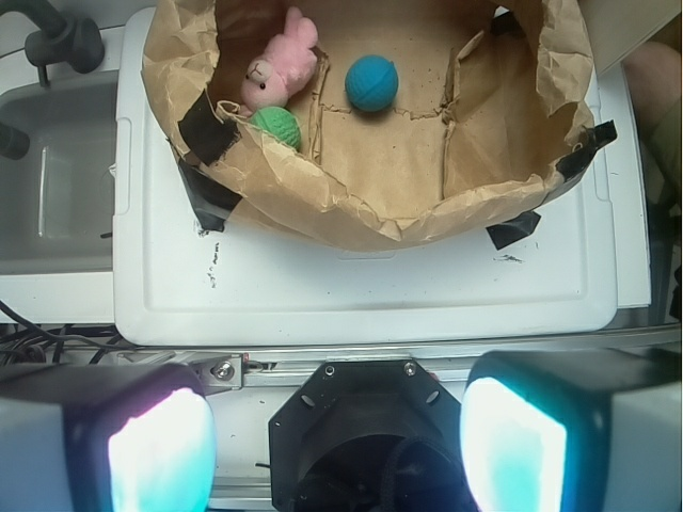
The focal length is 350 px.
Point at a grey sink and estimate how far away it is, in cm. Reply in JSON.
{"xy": [52, 180], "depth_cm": 35.0}
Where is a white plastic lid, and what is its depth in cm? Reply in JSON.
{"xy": [351, 288], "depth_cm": 28.1}
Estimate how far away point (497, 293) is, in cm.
27.6
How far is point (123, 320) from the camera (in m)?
0.29
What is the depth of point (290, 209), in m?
0.17
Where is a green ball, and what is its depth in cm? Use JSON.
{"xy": [279, 124], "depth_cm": 24.9}
